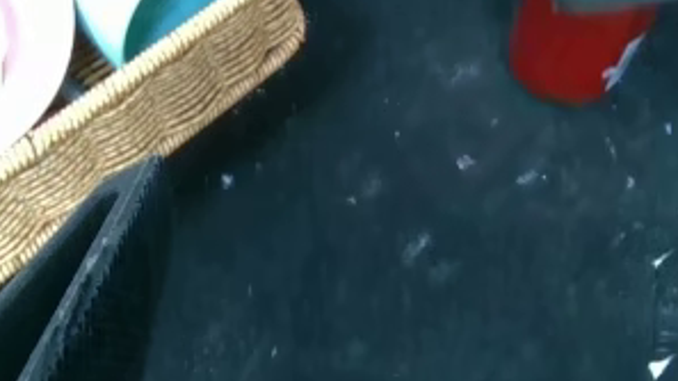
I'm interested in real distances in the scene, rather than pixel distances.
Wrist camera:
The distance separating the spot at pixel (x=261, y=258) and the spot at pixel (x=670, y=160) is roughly 0.194 m.
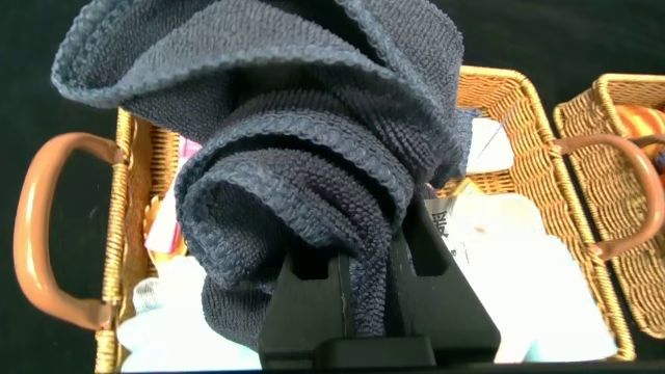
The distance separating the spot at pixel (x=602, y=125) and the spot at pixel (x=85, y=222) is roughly 0.555 m.
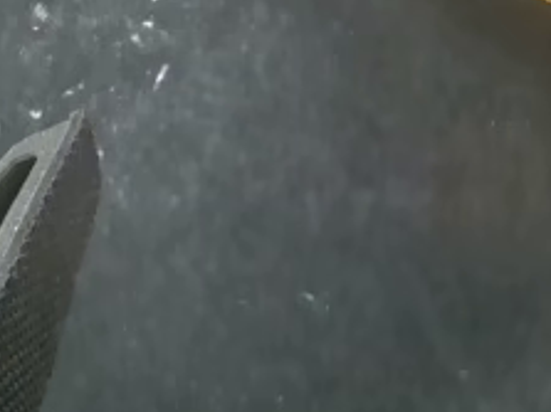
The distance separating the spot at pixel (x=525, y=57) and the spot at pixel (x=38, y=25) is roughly 0.208 m.
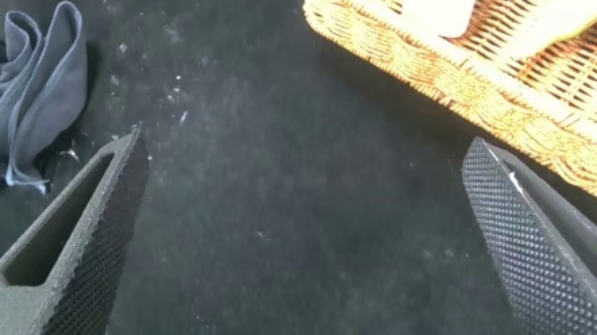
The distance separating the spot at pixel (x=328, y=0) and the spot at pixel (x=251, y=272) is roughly 0.181 m.
